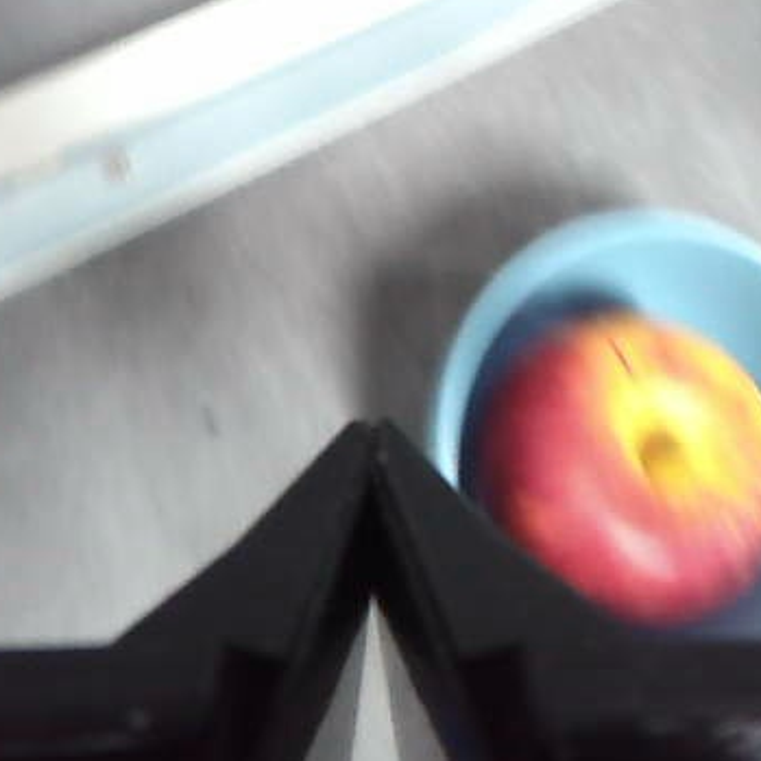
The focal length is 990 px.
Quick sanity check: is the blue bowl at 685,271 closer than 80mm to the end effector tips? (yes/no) no
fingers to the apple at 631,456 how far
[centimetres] 12.7
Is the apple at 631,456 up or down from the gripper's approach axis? down
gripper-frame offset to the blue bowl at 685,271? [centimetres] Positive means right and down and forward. 8.6, 3.0, 15.0
